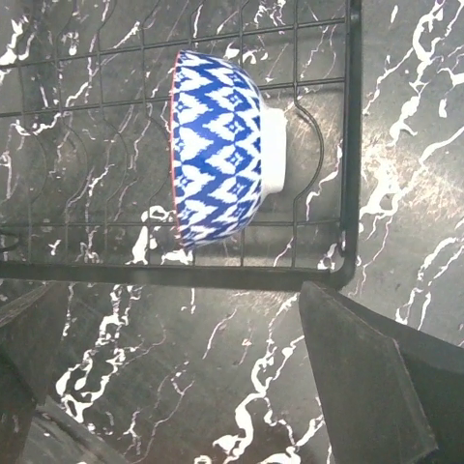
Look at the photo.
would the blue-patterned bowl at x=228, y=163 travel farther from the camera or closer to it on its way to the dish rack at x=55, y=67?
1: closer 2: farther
2: farther
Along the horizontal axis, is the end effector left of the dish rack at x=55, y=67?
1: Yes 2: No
2: No
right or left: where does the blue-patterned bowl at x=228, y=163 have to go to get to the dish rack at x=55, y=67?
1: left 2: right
1: left
